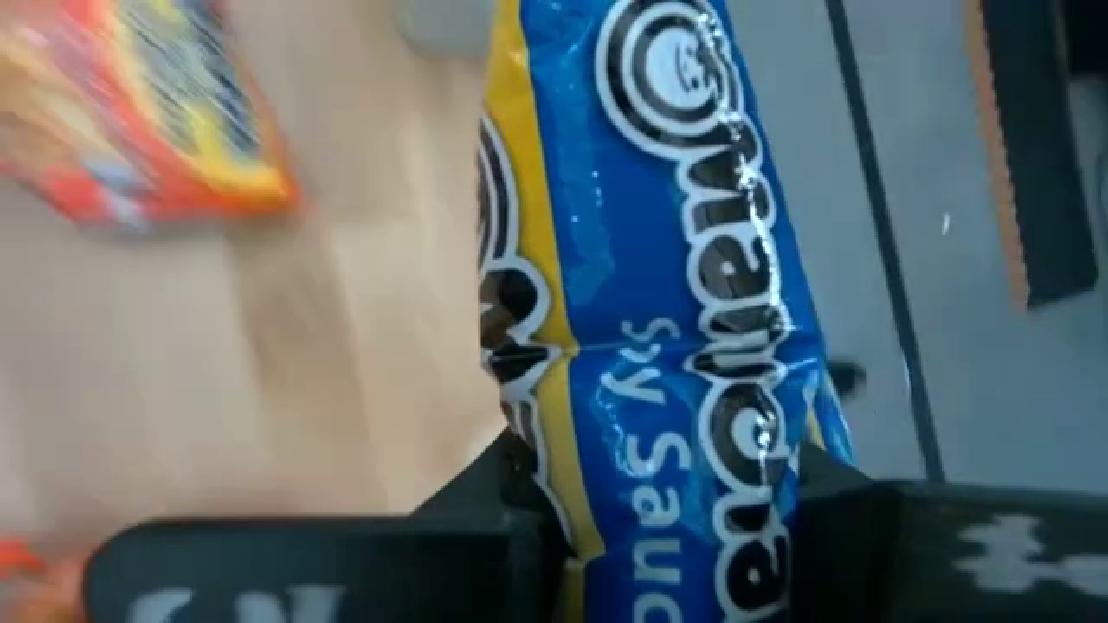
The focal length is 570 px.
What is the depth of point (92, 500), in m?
0.24
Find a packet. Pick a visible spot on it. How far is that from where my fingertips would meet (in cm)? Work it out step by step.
Where the fingertips would meet: pixel (609, 405), depth ≈ 10.9 cm
Packet: pixel (651, 340), depth ≈ 6.3 cm
Ahead = object depth - fingertip depth = 6.3 - 10.9 = -4.6 cm
Right of the fingertips ≈ 0.0 cm
Down from the fingertips ≈ -1.5 cm
Total distance = √(ahead² + right² + down²) = √((-4.6)² + 0.0² + (-1.5)²) = 4.8 cm
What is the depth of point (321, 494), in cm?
27.7
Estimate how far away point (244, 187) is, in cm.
23.7
